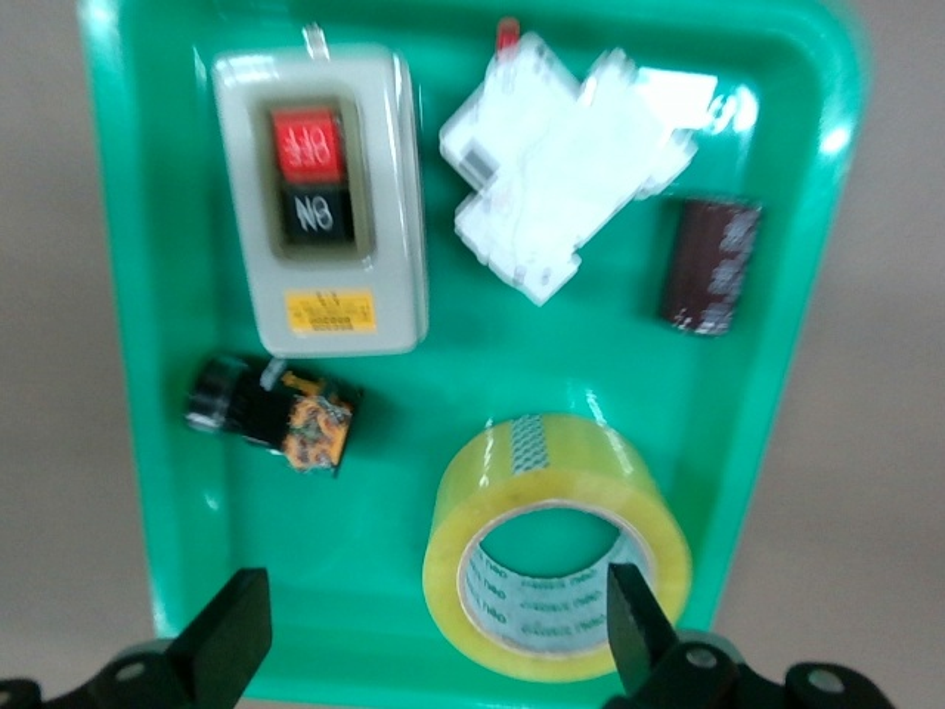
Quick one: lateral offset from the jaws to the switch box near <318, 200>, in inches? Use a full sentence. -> The arm's lateral step to align the jaws with the switch box near <318, 200> is 1.6 inches left.
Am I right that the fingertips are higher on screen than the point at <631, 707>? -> Yes.
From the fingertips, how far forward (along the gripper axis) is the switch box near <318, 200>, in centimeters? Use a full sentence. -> For the fingertips to be even with the switch box near <318, 200>, the arm must advance 2.6 centimeters.
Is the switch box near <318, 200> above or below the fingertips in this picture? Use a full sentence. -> In the picture, the switch box near <318, 200> is above the fingertips.
